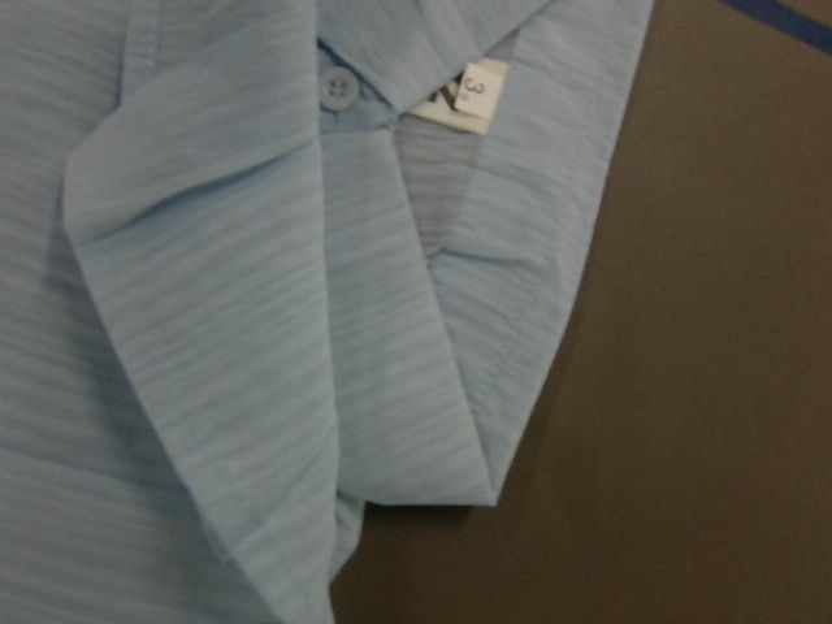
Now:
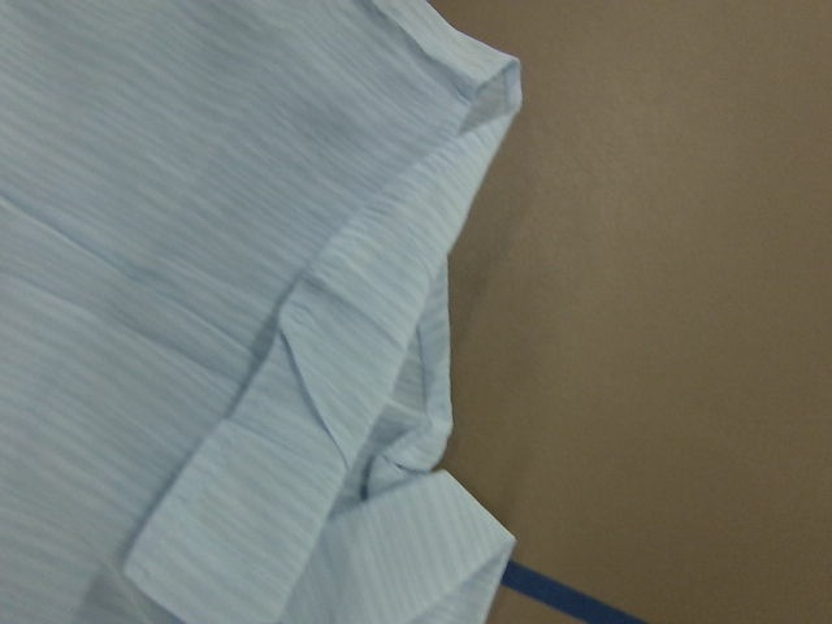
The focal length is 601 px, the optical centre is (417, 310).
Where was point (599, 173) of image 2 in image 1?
out of view
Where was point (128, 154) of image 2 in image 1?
out of view
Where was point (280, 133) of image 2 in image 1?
out of view
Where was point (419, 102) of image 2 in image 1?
out of view
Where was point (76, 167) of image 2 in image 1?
out of view
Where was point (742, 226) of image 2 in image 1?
out of view
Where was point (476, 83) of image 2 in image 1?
out of view
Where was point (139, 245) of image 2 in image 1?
out of view
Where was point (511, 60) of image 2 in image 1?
out of view
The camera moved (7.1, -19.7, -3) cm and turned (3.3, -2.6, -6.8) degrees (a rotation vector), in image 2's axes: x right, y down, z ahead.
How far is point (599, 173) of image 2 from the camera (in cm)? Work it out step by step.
In image 1: out of view, so can't triangulate
Depth by eye ≈ 26.6 cm
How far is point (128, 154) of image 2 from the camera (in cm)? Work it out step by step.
In image 1: out of view, so can't triangulate
Depth by eye ≈ 22.8 cm
